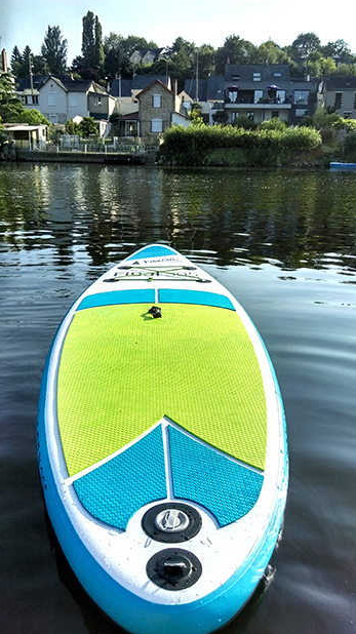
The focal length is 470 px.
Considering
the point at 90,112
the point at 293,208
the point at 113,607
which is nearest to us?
the point at 113,607

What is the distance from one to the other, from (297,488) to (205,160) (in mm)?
41886

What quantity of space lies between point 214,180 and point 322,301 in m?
23.0

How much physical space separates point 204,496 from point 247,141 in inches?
1690

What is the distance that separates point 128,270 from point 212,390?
10.2 feet

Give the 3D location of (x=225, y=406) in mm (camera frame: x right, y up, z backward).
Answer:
(317, -603, -3143)

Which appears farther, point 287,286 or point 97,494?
point 287,286

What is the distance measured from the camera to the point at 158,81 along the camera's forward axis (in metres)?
49.2

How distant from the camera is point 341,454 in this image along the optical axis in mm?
3489

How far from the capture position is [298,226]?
13463 millimetres

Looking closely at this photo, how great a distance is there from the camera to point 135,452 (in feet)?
8.91

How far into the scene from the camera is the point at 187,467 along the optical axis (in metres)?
2.59

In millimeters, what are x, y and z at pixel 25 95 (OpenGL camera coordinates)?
(-19566, 28294, -60024)

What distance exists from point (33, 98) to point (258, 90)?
28293 mm

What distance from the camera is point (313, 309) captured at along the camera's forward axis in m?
6.62

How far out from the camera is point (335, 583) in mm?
2482

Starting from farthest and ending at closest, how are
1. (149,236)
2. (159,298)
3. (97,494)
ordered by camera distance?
(149,236), (159,298), (97,494)

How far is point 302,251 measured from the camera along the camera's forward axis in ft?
34.0

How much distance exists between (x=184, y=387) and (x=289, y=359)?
2.05m

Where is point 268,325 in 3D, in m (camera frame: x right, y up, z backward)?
(1.14, -0.11, -5.94)

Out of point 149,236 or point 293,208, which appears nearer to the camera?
point 149,236

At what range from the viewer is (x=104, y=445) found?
9.11 ft

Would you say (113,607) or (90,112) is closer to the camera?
(113,607)
